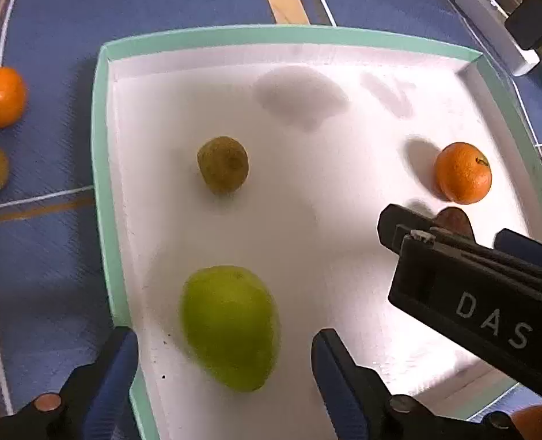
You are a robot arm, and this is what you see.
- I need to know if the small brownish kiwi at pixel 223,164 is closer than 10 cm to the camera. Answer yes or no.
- No.
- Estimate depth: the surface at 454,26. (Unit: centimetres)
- 29.3 cm.
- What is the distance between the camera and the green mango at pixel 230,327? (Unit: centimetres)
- 12.1 cm.
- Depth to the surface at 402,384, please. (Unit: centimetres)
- 16.5 cm.
